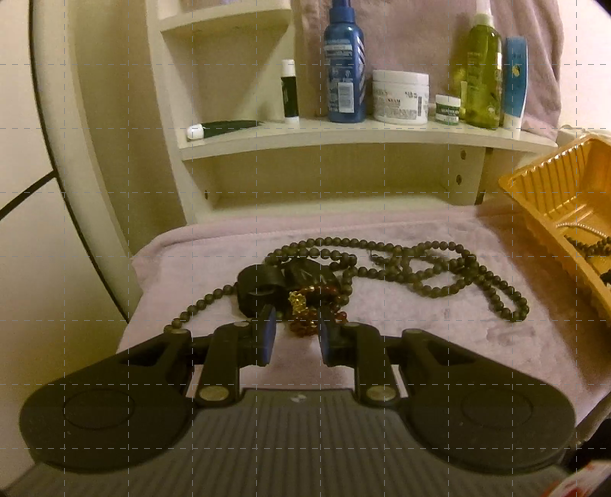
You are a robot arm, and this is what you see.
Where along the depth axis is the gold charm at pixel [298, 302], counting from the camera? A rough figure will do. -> 17 cm
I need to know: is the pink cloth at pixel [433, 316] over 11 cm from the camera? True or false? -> True
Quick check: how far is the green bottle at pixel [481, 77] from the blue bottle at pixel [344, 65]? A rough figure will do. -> 17 cm
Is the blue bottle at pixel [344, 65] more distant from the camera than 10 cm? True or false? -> True
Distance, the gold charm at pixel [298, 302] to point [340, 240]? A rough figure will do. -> 9 cm
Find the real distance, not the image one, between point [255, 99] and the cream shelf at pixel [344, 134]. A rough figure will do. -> 12 cm
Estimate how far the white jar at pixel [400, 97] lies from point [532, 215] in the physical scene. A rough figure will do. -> 17 cm
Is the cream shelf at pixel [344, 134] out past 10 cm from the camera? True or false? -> True
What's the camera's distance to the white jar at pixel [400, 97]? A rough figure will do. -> 24 cm
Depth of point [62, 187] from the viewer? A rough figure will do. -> 28 cm
